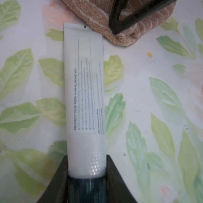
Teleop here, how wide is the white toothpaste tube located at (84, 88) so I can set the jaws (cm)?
3.6 cm.
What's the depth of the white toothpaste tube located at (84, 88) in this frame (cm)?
10.8 cm.
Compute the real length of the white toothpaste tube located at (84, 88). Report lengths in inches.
5.8 in.
